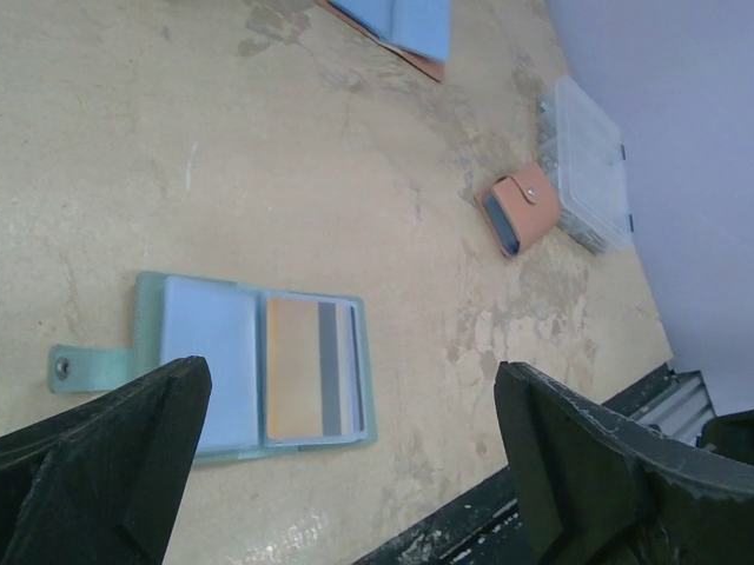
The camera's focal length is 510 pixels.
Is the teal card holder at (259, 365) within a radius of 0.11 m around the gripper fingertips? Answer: Nope
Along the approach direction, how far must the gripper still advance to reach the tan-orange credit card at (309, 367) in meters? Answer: 0.094
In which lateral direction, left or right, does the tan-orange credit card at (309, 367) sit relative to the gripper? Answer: left
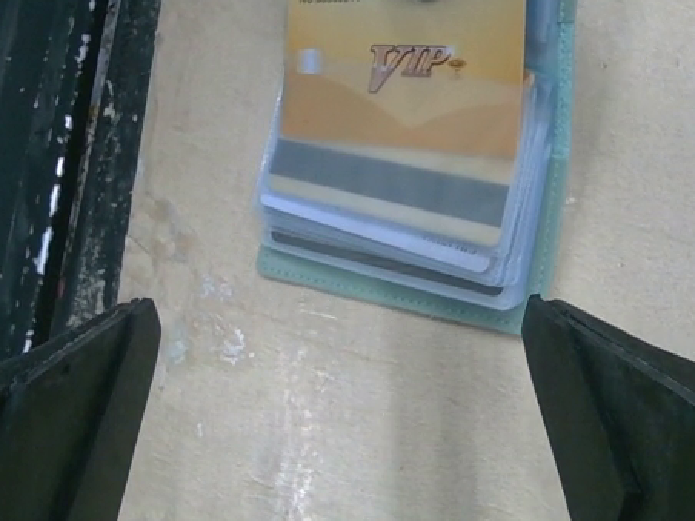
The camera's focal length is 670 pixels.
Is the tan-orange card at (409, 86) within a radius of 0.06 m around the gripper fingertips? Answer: Nope
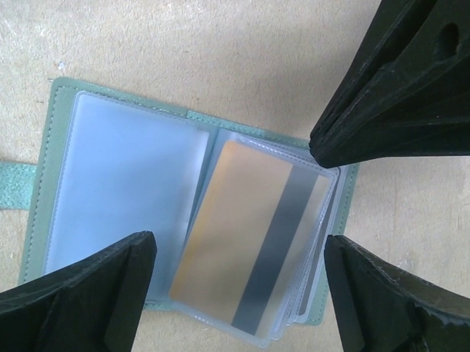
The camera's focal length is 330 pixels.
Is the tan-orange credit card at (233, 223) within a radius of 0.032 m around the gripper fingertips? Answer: Yep
